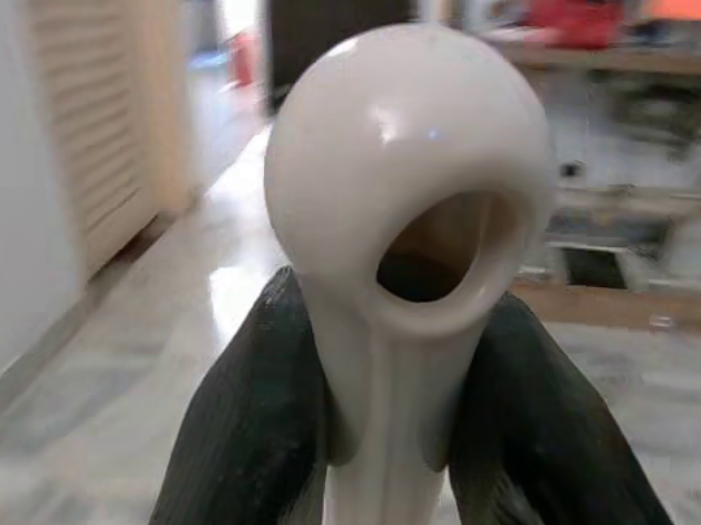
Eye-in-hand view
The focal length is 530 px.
> Tell me how far into the scene the point at (475, 399) sits, measured from the camera.
73 millimetres
> distance from camera to the point at (298, 345)?
74 millimetres
> Estimate the camera's range to the point at (333, 428).
75 millimetres
> depth of the point at (5, 390)
1003 millimetres
